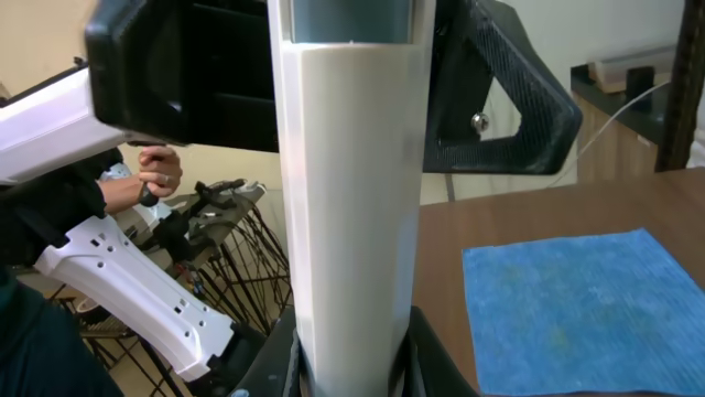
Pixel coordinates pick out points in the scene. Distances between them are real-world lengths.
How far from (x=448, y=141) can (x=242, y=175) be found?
1.684 metres

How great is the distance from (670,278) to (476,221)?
33.2 cm

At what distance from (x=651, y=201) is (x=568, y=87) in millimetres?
956

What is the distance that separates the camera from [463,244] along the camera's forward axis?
0.729m

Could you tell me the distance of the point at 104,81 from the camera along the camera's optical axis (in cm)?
10.1

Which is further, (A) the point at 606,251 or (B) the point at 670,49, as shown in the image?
(B) the point at 670,49

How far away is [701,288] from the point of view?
0.500 metres

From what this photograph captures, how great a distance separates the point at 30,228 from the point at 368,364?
0.376 m

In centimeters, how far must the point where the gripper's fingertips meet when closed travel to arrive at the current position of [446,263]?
62.6

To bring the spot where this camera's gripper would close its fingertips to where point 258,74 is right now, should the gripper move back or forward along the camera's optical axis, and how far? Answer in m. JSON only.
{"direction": "forward", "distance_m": 0.044}

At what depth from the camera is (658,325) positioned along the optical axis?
0.469 metres

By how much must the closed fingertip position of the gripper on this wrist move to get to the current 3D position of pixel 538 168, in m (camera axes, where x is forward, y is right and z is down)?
(0.001, 0.052, -0.040)

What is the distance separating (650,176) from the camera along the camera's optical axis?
75.6cm

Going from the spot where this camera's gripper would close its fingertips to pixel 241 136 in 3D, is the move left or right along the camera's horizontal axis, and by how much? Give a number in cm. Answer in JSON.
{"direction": "left", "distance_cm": 4.4}

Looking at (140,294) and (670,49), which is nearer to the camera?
(140,294)

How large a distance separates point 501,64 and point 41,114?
13.04 inches

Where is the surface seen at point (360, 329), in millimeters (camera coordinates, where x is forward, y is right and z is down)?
(72, 2, 25)

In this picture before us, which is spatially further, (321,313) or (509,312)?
(509,312)

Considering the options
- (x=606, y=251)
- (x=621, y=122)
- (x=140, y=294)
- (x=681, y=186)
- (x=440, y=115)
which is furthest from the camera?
(x=621, y=122)

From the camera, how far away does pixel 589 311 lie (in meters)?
0.514

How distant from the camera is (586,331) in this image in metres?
0.488

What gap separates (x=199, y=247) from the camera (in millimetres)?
1109

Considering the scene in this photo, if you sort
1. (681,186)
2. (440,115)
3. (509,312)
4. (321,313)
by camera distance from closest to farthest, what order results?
(321,313) < (440,115) < (509,312) < (681,186)

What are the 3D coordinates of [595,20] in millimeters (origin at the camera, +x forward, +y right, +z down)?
(1339, 916, -675)

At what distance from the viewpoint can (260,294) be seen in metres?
1.620

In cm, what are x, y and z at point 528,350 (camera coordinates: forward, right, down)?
(48.9, 24.2, 20.3)

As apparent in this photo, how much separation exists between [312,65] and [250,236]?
1.575m
